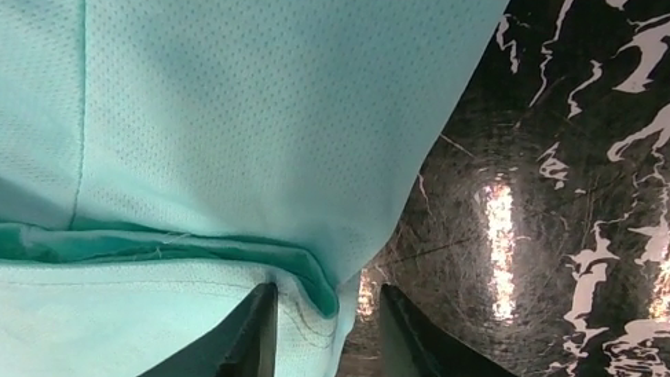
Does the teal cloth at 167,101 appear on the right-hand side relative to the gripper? no
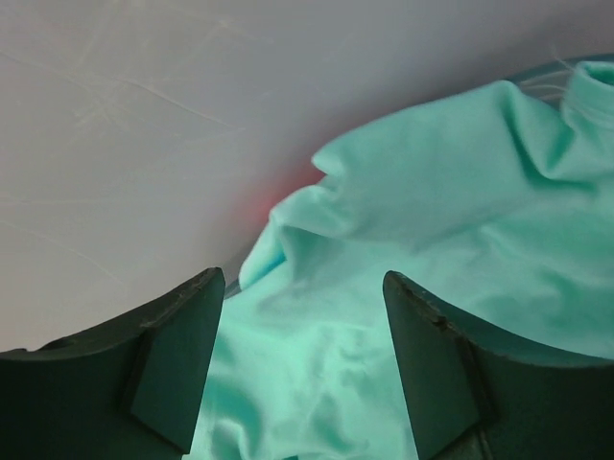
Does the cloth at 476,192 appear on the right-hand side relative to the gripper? yes
